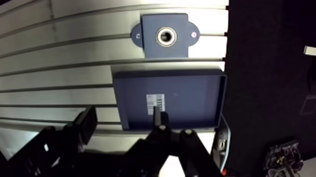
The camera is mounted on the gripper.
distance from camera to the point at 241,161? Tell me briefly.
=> The estimated depth of the point at 241,161 from the camera is 190.9 cm.
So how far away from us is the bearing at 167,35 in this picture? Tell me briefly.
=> The camera is separated from the bearing at 167,35 by 28.7 cm.
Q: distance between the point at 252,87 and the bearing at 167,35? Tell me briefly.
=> The point at 252,87 and the bearing at 167,35 sit about 139.0 cm from each other.
